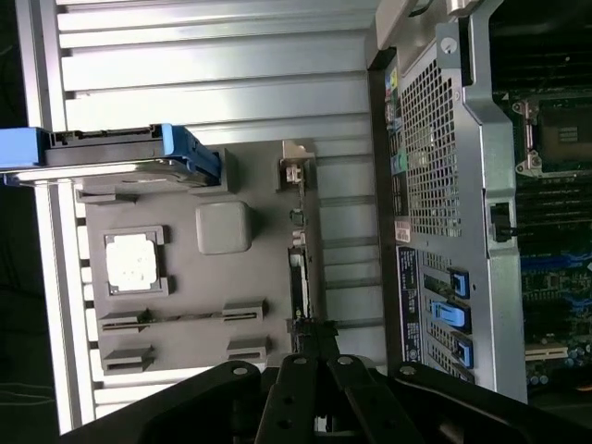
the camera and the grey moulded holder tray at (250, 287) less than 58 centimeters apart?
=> Yes
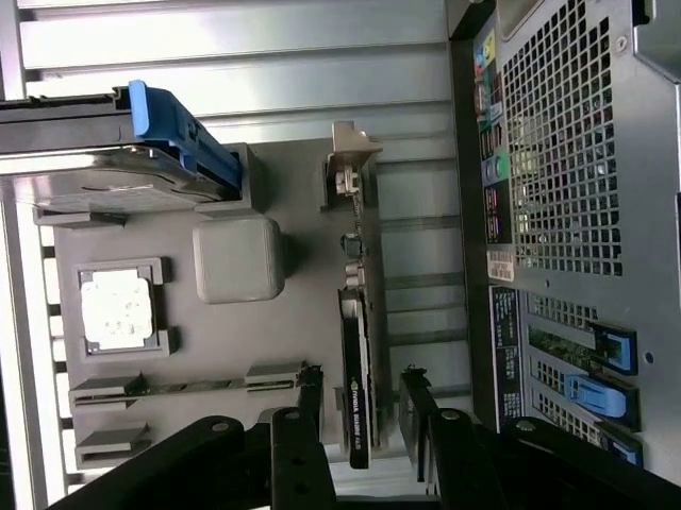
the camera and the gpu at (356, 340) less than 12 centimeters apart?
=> No
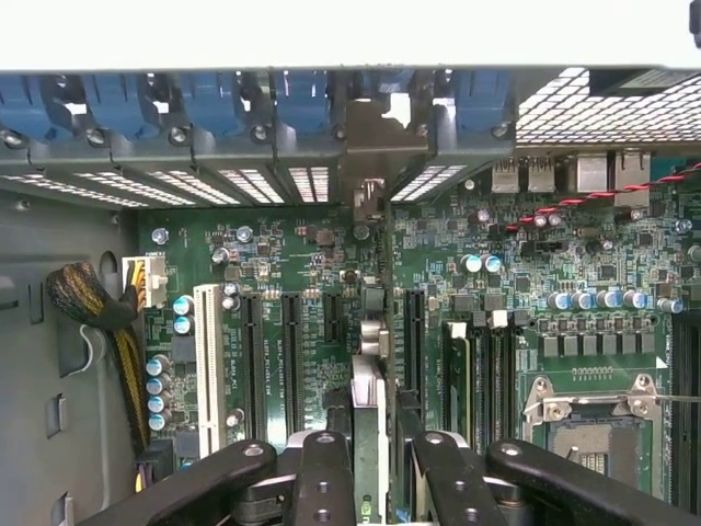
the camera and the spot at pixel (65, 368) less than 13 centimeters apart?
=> No
